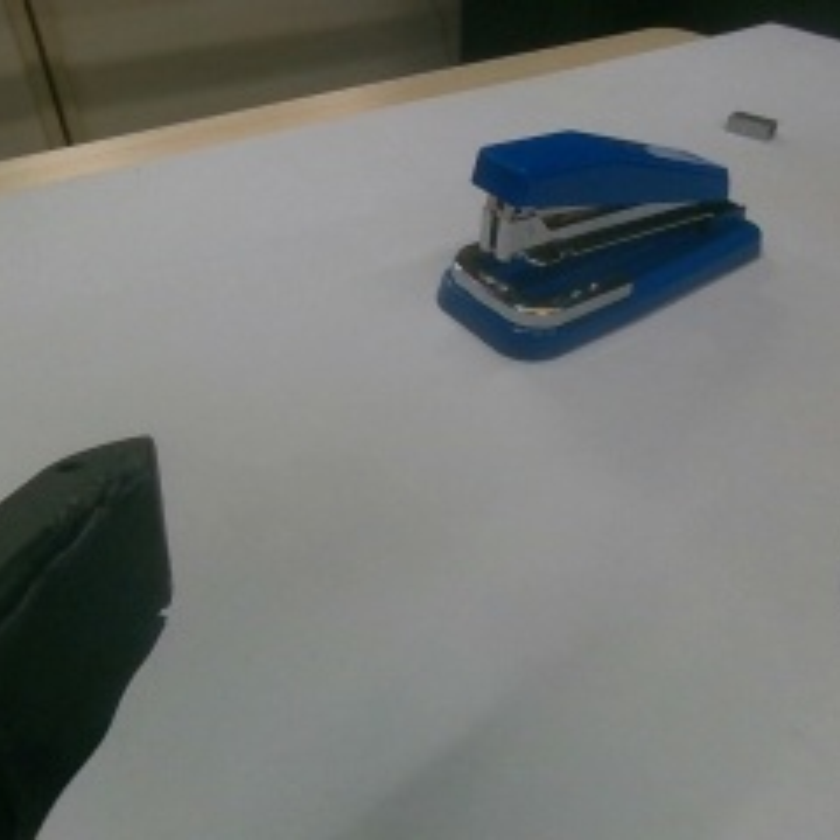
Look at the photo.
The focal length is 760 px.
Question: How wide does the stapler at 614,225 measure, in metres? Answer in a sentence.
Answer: The real width of the stapler at 614,225 is roughly 0.069 metres.

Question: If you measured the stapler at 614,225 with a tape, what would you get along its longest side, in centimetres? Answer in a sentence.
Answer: End to end, the stapler at 614,225 spans about 11.0 centimetres.

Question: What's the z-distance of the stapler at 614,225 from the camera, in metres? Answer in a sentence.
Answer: The estimated depth of the stapler at 614,225 from the camera is 0.272 metres.

